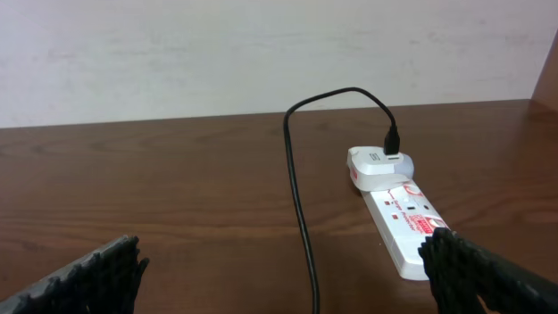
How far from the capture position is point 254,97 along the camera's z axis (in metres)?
0.604

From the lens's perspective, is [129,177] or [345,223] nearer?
[345,223]

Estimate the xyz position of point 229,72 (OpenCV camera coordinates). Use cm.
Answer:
(-10.0, -16.8, 57.5)

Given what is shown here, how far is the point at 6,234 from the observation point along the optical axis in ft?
1.125

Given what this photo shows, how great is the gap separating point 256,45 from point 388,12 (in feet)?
0.834

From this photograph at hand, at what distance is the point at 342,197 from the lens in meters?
0.377

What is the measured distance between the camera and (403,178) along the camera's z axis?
1.120ft

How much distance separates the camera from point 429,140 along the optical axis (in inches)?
19.47

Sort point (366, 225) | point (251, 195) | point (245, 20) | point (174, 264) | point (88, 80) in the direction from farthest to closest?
1. point (88, 80)
2. point (245, 20)
3. point (251, 195)
4. point (366, 225)
5. point (174, 264)

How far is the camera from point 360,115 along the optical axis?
59.3 cm

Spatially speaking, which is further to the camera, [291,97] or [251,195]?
[291,97]

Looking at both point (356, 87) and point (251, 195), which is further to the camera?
point (356, 87)

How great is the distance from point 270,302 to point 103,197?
0.932ft

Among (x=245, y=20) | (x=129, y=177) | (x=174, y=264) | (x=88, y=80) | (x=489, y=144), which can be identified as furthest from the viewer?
(x=88, y=80)

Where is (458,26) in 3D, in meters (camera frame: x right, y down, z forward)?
(0.347, -0.253, 0.558)

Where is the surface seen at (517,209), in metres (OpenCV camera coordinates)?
(0.285, 0.063, 0.348)

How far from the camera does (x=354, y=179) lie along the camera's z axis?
1.168ft

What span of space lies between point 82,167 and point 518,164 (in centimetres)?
67.4

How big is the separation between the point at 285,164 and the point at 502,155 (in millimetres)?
334

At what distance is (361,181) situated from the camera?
0.344 m

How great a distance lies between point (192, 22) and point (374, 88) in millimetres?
385

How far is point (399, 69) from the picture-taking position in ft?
1.947

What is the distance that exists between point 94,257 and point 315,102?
0.581 m
